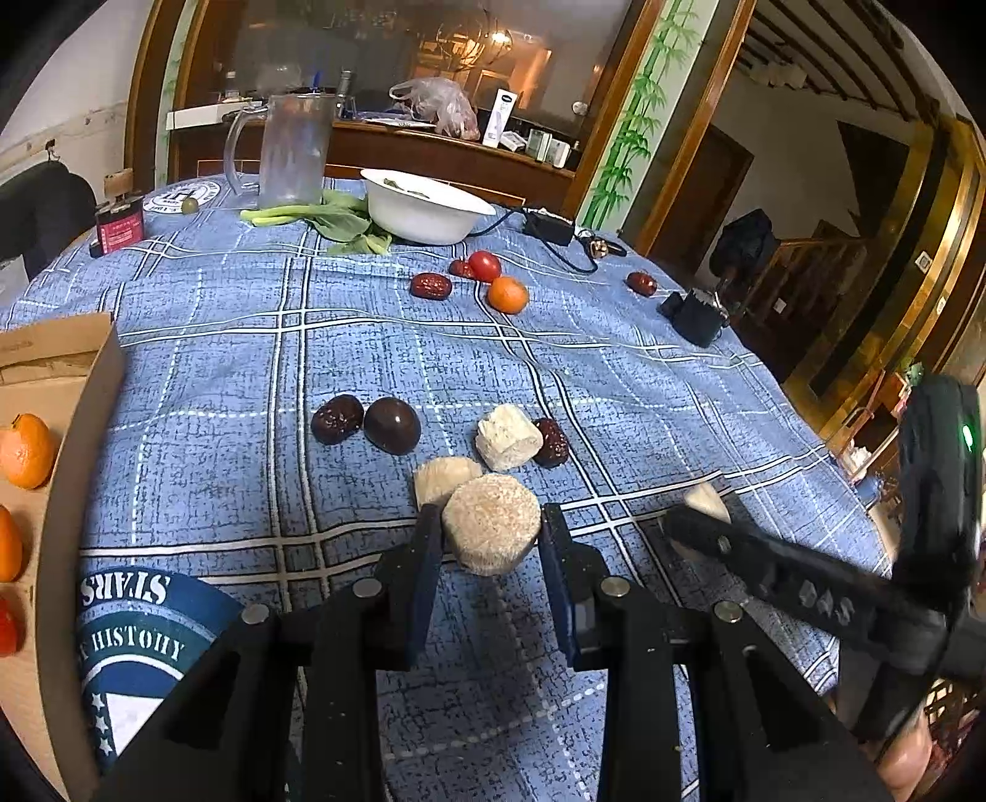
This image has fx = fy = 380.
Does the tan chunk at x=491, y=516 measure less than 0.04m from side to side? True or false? True
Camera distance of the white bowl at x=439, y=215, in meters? 0.321m from the camera.
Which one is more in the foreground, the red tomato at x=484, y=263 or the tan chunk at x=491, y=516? Closer: the tan chunk
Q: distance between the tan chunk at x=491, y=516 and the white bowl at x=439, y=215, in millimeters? Straight line: 307mm.
